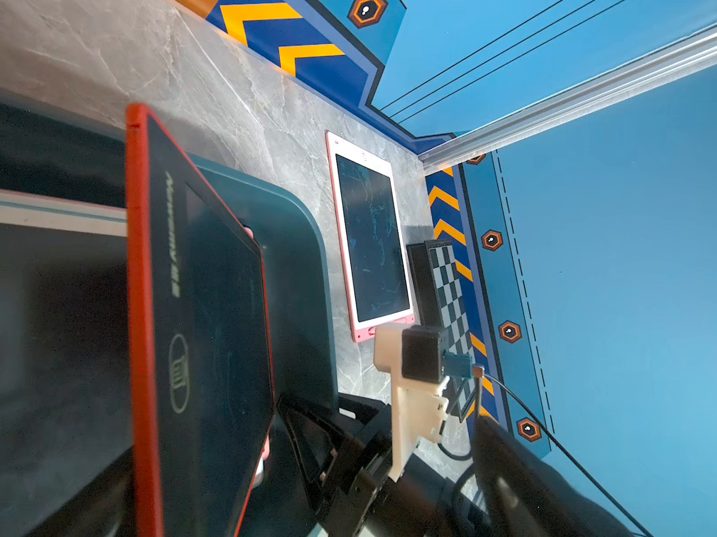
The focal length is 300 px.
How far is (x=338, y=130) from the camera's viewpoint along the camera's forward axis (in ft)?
1.516

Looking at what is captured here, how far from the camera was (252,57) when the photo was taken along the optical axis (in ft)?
1.105

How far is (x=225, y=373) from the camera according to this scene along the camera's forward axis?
12.9 cm

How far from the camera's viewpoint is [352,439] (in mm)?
211

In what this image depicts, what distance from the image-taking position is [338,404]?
0.844ft

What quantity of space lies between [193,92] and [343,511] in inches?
13.44

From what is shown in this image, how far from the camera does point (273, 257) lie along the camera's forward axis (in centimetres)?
29.3

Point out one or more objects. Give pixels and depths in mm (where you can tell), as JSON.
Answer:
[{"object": "red-framed writing tablet", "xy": [209, 326]}, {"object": "pink-framed tablet", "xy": [372, 242], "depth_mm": 485}]

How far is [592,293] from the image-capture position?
2.095 feet

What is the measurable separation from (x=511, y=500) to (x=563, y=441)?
0.741 m

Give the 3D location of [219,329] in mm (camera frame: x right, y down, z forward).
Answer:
(-61, 25, 126)

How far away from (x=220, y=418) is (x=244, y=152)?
10.37 inches

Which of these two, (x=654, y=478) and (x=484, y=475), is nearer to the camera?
(x=484, y=475)

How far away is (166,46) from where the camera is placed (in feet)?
0.823

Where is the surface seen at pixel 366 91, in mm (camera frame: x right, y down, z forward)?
(11, -276, 498)

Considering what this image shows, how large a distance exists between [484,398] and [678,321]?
0.365m

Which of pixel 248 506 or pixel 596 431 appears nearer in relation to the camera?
pixel 248 506

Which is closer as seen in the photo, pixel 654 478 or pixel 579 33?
pixel 579 33
